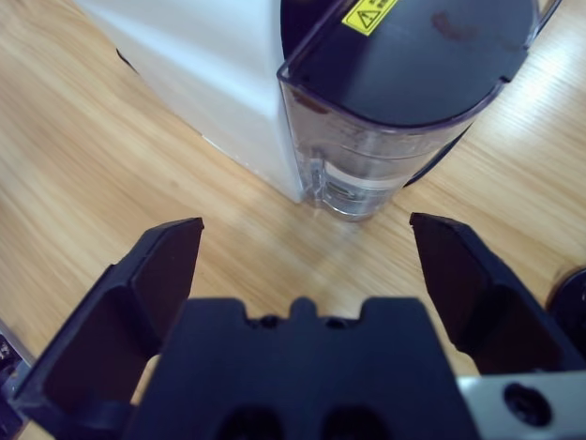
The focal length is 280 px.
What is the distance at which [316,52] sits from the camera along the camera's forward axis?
0.347 ft

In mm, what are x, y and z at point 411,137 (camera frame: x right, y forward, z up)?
(42, 100, 30)

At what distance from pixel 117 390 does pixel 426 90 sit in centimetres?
13.2

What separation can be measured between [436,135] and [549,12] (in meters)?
0.344

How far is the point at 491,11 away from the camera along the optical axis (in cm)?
10.2

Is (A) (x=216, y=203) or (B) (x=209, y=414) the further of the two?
(A) (x=216, y=203)

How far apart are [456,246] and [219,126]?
179mm

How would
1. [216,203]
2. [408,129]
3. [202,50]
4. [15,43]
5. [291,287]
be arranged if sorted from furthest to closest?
[15,43], [216,203], [291,287], [202,50], [408,129]

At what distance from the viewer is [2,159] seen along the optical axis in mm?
313

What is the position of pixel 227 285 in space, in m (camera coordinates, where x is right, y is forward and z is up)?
(-0.061, 0.257, -0.061)

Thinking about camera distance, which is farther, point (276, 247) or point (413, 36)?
point (276, 247)

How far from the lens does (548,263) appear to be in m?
0.233

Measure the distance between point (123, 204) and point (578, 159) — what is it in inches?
17.46

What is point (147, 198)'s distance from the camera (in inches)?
11.20

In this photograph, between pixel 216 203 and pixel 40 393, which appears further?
pixel 216 203

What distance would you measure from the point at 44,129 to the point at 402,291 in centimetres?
41.3

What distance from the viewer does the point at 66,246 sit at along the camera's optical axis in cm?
28.1

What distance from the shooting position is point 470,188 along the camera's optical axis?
25.5 centimetres

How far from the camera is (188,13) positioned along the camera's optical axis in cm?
11.0

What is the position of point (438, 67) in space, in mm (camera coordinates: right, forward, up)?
(52, 100, 55)

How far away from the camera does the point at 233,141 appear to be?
0.218 m

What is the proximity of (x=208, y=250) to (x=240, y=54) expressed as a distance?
191 mm

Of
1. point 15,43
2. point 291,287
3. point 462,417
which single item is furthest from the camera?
point 15,43
